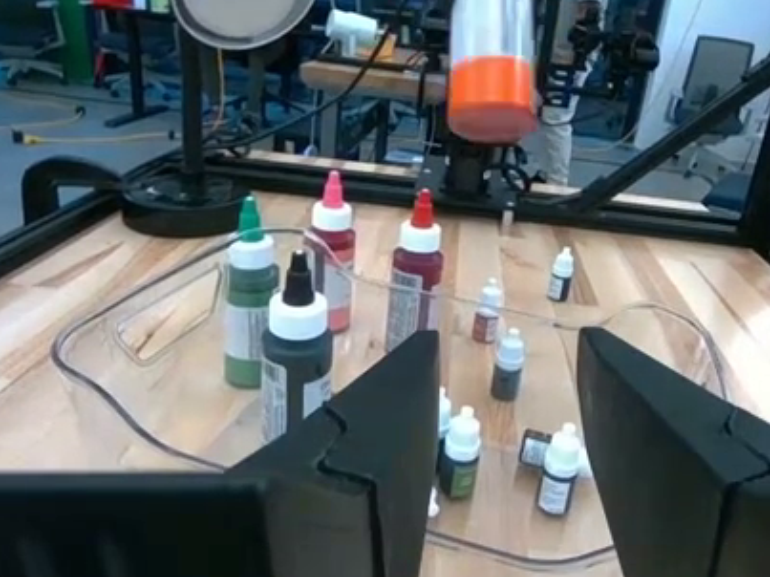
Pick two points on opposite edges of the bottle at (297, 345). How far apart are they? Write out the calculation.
True size ~ 2.8 cm
Edge pixels: (264, 345), (331, 345)
Apparent size = 331 - 264 = 67 px
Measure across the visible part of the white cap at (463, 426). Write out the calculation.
True size ~ 2.7 cm
Edge pixels: (463, 407), (463, 461)
Apparent size = 461 - 407 = 54 px
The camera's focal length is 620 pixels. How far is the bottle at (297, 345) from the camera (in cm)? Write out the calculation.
Depth = focal length * true size / apparent size = 620 * 2.8 / 67 = 25.9 cm
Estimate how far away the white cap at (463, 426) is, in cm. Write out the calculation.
Depth = focal length * true size / apparent size = 620 * 2.7 / 54 = 31.0 cm
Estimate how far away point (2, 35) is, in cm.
401.1
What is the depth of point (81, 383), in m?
0.38
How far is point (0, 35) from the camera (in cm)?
400.9
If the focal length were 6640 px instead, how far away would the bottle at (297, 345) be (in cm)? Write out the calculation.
Depth = focal length * true size / apparent size = 6640 * 2.8 / 67 = 277.5 cm
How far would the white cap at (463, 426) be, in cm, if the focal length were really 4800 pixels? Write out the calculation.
Depth = focal length * true size / apparent size = 4800 * 2.7 / 54 = 240.0 cm
